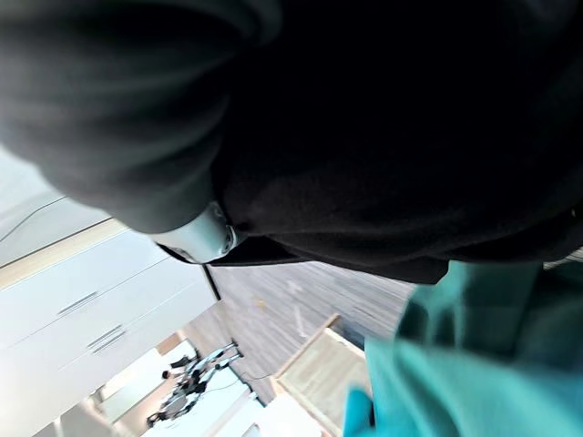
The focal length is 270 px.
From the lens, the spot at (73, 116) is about 0.053 m away.
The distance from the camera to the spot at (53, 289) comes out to 1.484 m.
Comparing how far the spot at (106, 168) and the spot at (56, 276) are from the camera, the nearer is the spot at (106, 168).
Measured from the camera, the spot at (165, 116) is 0.058 m away.
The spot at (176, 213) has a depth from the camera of 0.080 m.
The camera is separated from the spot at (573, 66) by 0.077 m.
